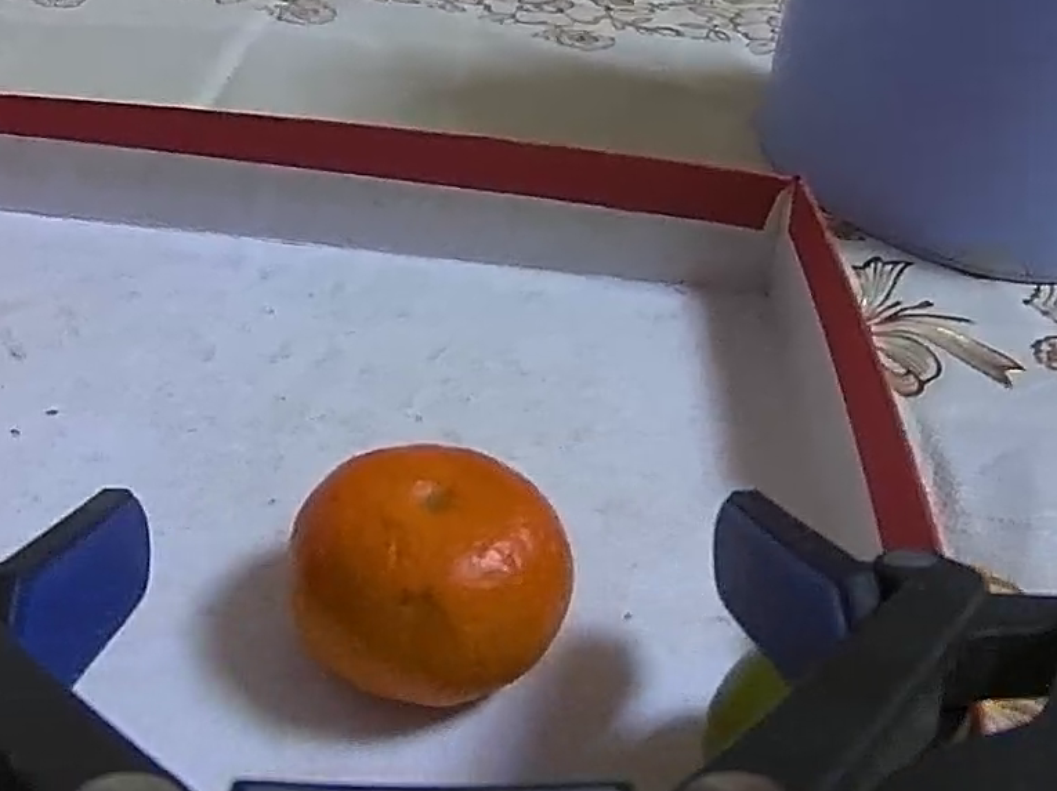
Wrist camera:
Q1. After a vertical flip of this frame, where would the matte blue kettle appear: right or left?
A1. Right

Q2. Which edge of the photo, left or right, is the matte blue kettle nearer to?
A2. Right

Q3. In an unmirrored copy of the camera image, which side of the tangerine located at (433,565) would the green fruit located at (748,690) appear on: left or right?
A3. Right

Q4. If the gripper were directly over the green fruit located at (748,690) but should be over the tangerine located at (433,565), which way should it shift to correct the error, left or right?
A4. Left

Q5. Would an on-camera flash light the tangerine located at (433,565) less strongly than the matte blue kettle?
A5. No

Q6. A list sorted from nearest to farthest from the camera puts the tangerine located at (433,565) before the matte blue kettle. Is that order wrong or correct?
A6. Correct

